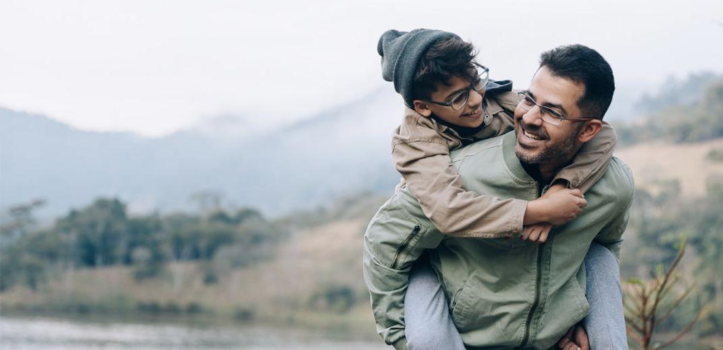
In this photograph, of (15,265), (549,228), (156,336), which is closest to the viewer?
(549,228)

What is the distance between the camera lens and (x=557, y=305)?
189cm

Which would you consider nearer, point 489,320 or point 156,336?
point 489,320

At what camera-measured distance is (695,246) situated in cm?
3200

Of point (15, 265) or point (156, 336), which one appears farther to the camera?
point (15, 265)

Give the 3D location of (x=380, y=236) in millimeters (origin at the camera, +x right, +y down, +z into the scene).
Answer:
(45, 149, 1949)

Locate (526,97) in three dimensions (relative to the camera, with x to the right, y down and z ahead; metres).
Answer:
(0.38, -0.18, 1.86)

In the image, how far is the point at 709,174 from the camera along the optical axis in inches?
1868

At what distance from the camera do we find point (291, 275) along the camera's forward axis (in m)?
47.4

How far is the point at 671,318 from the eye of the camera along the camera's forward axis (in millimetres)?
29047

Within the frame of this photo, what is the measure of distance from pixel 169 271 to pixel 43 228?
7.87 m

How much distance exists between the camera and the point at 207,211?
49.9 meters

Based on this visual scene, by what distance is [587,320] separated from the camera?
1.94 m

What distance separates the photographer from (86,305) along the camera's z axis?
1697 inches

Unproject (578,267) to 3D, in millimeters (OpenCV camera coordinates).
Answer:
(516, 221, 1921)

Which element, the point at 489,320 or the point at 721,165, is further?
the point at 721,165

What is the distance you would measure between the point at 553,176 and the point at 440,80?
1.20 ft

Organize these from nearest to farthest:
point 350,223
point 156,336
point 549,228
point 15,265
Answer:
point 549,228 → point 156,336 → point 15,265 → point 350,223

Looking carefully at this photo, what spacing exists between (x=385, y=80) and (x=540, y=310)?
0.71 metres

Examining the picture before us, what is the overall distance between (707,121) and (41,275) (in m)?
42.6

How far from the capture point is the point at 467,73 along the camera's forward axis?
2.03m

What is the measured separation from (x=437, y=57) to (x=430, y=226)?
42 cm

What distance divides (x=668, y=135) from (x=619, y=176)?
197ft
